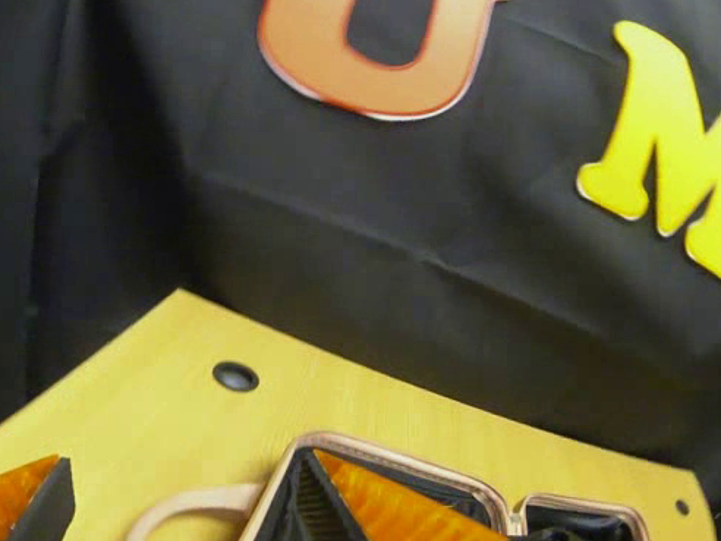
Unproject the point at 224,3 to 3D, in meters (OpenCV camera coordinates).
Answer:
(-0.135, -0.371, 0.464)

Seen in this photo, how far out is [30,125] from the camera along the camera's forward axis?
440 mm

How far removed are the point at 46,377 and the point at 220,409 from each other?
16.46 inches

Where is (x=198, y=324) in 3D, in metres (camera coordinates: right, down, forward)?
(-0.190, 0.075, 0.524)

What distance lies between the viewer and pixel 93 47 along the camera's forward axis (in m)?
0.454

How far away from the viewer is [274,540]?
0.245 meters

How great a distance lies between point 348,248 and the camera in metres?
0.561

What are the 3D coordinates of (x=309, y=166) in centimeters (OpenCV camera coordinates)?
(-5.5, -13.8, 53.2)

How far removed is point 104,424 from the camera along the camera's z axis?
317 mm

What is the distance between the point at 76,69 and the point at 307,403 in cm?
54.2

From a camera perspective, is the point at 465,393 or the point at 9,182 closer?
the point at 9,182

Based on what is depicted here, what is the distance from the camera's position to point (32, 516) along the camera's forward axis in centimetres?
7.6

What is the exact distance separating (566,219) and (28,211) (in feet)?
2.243

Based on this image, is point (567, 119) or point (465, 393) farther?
point (465, 393)

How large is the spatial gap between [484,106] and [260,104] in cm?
26.7

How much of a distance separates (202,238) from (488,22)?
1.581 feet

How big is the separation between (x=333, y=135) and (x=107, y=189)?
0.310 meters

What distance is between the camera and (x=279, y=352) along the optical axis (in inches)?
21.46

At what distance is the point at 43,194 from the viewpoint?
0.500m

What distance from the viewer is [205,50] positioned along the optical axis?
481mm
